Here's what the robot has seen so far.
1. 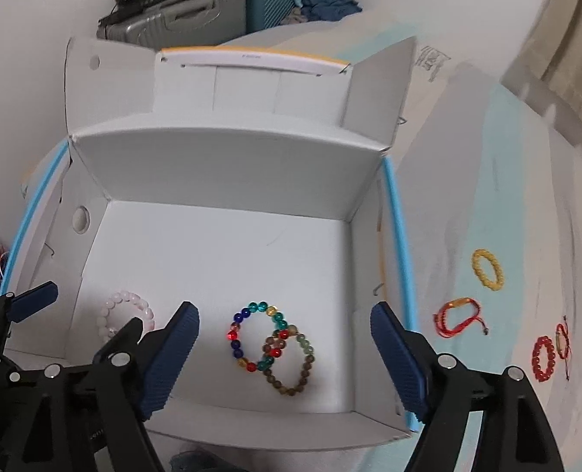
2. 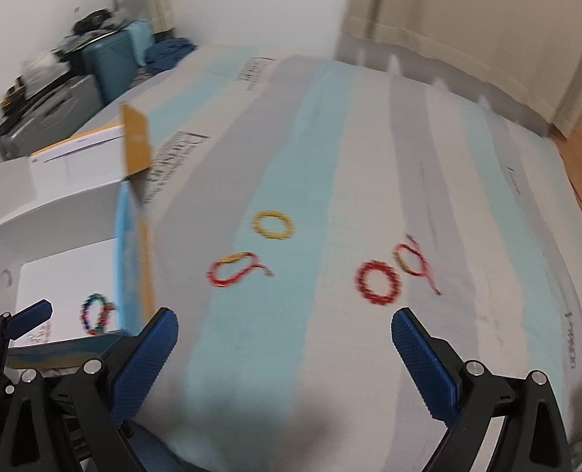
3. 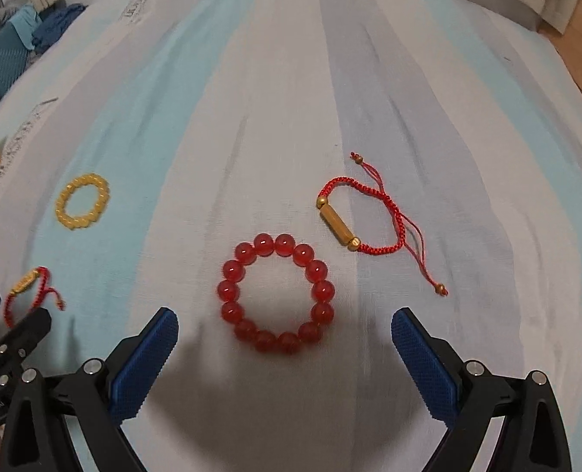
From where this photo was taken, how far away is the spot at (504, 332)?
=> 14.7 centimeters.
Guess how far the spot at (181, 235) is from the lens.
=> 17.7 centimeters.
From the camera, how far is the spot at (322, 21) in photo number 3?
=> 35.3 centimeters.
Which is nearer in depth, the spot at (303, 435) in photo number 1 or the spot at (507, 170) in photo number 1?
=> The spot at (303, 435) in photo number 1.
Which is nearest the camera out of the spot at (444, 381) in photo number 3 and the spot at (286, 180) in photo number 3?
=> The spot at (444, 381) in photo number 3.
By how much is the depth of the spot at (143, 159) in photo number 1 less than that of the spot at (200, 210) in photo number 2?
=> 22.2 centimeters.
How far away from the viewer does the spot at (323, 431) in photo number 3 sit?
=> 12.6 centimeters.
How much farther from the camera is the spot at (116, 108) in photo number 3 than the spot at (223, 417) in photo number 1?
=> 7.8 centimeters.
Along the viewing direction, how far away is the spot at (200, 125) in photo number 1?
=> 21.3 centimeters.
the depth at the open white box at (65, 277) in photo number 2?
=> 34.6 centimeters.
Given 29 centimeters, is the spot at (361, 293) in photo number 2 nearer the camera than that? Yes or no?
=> No.
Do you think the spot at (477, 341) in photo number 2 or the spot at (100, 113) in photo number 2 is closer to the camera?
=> The spot at (477, 341) in photo number 2.
